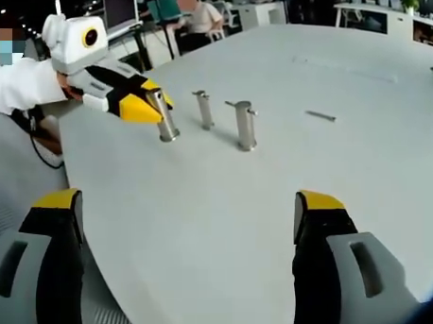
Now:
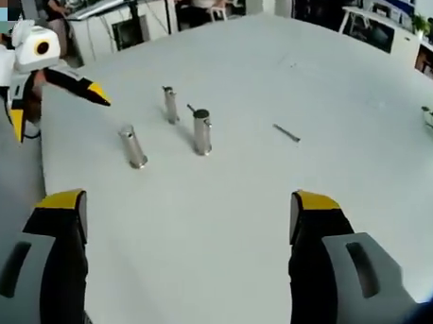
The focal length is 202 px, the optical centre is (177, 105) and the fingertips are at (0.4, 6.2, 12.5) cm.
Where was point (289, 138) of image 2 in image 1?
[325, 119]
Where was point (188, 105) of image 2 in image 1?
[226, 102]
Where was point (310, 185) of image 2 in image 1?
[356, 161]
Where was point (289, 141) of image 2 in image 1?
[325, 122]
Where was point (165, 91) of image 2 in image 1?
[198, 95]
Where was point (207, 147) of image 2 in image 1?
[252, 142]
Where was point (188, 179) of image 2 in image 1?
[240, 174]
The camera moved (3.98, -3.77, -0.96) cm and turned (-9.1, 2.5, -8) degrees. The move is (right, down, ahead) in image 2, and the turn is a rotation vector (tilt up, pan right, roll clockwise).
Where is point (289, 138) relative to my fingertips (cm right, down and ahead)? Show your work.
Same point in image 1: (325, 119)
Lens distortion: too large to triangulate
Depth ≈ 26.5 cm
Right of the camera ≈ 16.7 cm
Down from the camera ≈ 4.9 cm
From the fingertips = (right, down, depth) - fingertips = (16.7, 4.9, 26.5) - (0.4, 6.2, 12.5) = (16.3, -1.3, 14.0) cm
Between the fingers? no
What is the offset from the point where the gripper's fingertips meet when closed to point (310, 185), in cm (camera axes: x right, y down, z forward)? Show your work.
Same point in image 1: (356, 161)
Lens distortion: too large to triangulate
Depth ≈ 19.7 cm
Right of the camera ≈ 16.6 cm
Down from the camera ≈ 10.0 cm
From the fingertips = (right, down, depth) - fingertips = (16.6, 10.0, 19.7) - (0.4, 6.2, 12.5) = (16.2, 3.8, 7.2) cm
Between the fingers? no
